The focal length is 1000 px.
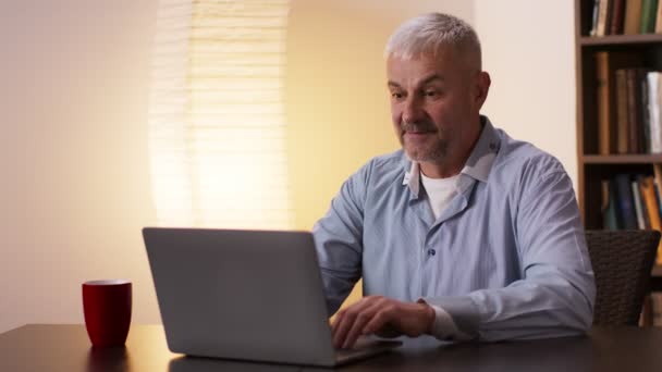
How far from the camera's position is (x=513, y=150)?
1.95 meters

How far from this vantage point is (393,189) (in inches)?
80.0

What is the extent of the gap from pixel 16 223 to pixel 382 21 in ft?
4.55

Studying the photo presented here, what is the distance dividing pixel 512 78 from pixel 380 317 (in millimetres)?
1993

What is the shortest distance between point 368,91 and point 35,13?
113cm

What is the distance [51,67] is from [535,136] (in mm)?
1596

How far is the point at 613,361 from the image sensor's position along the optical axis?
52.1 inches

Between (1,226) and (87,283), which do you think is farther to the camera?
(1,226)

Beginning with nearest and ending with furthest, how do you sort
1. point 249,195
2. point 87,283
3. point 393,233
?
point 87,283 → point 393,233 → point 249,195

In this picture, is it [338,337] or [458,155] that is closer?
[338,337]

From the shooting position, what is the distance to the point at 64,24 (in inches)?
130

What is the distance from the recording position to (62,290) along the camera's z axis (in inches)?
132

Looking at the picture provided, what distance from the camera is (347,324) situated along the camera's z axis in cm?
140

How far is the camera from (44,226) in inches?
132

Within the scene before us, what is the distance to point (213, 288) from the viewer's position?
4.47 ft

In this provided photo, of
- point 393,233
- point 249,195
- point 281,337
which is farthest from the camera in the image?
point 249,195

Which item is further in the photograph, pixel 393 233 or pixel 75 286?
pixel 75 286

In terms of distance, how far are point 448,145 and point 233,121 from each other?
1031 mm

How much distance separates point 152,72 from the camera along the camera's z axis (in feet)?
9.56

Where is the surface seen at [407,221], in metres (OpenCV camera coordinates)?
(0.15, 0.07, 1.97)

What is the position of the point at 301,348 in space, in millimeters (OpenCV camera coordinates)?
(-39, 213, 1314)

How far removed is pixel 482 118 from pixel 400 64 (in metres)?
0.25

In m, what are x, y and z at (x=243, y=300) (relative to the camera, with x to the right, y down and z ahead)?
(-0.12, 0.15, 1.34)
